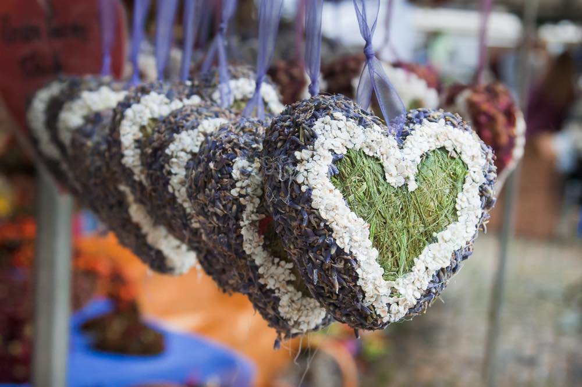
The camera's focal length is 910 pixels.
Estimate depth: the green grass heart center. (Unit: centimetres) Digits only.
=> 50
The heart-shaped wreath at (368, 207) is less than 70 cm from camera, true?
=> yes
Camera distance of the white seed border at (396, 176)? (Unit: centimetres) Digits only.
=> 50
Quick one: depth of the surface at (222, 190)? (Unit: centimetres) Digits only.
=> 52
